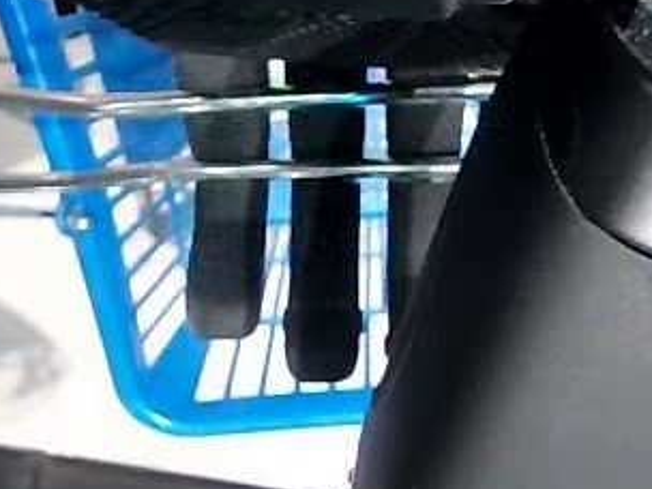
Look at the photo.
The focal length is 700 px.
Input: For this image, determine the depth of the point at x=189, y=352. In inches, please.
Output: 15.1 inches
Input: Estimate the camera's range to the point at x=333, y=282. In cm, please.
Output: 16.3 centimeters
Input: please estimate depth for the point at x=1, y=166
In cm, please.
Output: 59.9 centimeters
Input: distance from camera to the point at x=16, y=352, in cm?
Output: 69.0 centimeters
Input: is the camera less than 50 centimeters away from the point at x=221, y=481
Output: no
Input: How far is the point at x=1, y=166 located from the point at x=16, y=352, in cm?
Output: 19.1 centimeters
